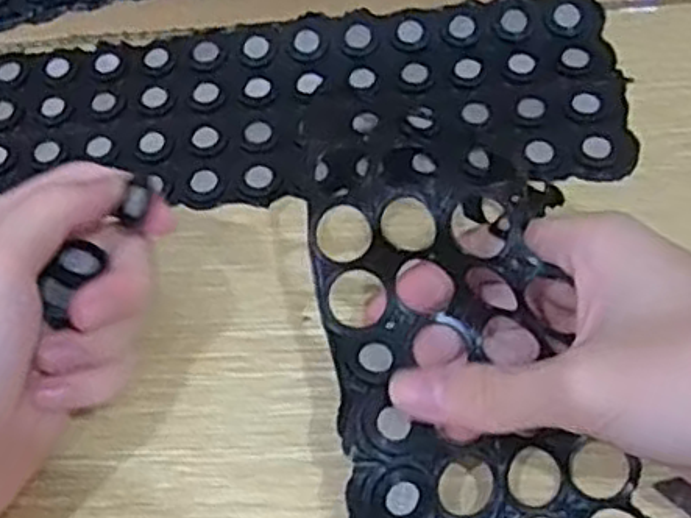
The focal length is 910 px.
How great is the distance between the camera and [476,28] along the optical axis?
39.9 centimetres

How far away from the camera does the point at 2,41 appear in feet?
1.354

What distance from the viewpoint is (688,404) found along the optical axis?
234mm

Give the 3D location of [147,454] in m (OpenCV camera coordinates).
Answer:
(-0.069, 0.068, 0.310)

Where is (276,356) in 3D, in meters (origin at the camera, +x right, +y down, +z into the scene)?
(-0.025, 0.035, 0.328)

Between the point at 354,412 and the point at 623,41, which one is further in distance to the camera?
the point at 623,41

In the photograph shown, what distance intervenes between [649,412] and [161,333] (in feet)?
0.576

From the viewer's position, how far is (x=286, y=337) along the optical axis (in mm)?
332

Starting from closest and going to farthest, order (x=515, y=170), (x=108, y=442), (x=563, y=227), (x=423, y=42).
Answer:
(x=563, y=227)
(x=108, y=442)
(x=515, y=170)
(x=423, y=42)

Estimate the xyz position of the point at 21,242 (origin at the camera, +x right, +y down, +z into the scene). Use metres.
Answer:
(-0.092, -0.005, 0.254)

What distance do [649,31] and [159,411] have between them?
0.848ft

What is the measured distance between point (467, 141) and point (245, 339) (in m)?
0.122

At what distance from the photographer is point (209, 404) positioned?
31.9 cm

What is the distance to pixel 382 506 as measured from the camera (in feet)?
0.898

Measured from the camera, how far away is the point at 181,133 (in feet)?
1.256

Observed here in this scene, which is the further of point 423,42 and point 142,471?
point 423,42

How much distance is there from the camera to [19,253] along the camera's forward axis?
253 millimetres

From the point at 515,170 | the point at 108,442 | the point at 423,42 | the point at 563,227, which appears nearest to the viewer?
the point at 563,227

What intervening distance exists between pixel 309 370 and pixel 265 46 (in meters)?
0.156

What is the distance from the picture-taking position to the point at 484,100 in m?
0.381

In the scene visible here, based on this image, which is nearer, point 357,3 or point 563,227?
point 563,227

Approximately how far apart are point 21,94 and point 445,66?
186 millimetres

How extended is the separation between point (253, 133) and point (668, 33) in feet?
0.596
